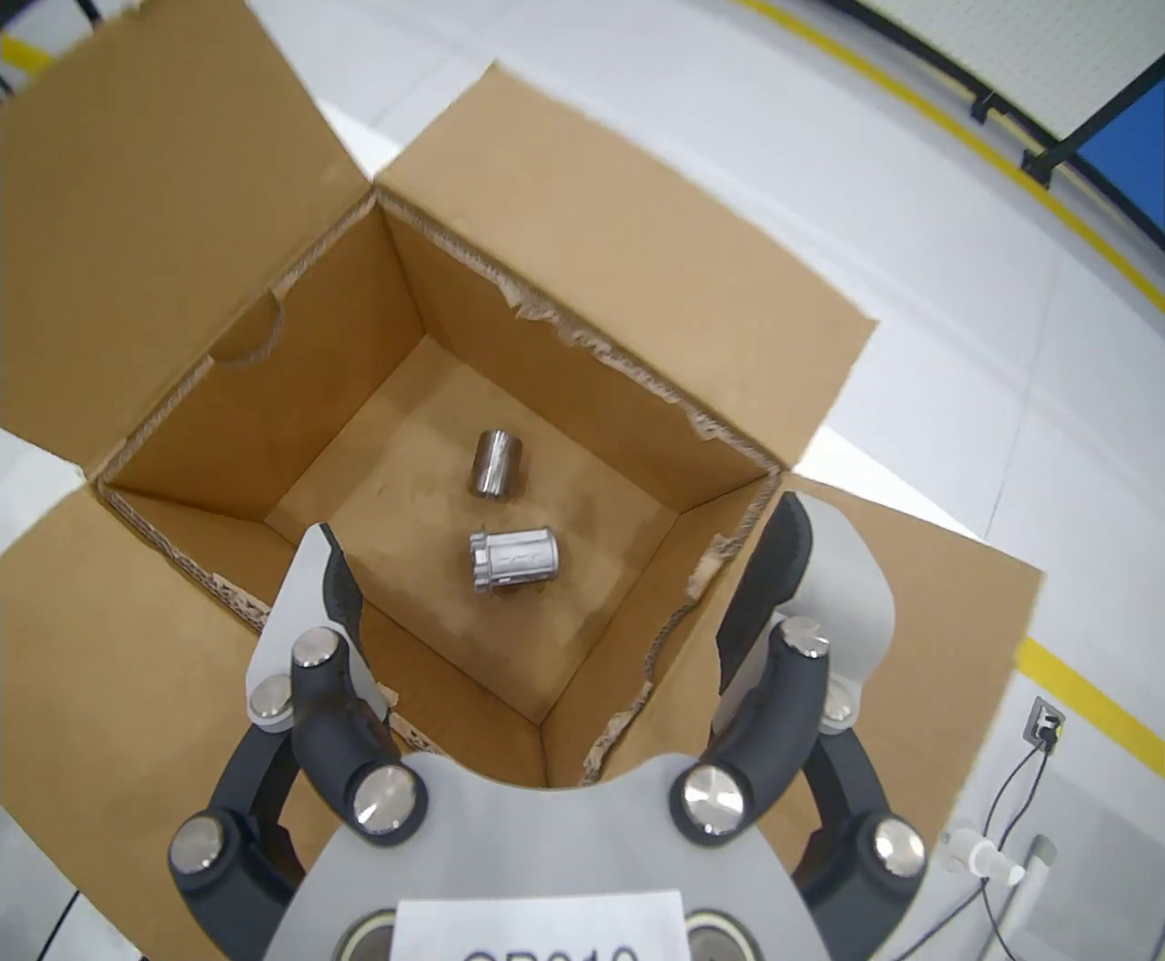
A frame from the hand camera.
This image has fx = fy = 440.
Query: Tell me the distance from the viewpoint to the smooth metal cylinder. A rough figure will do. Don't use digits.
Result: Thirty-six centimetres.
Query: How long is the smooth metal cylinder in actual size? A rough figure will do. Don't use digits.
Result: Six centimetres.
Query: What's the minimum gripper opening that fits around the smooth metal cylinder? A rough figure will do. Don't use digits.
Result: Four centimetres.
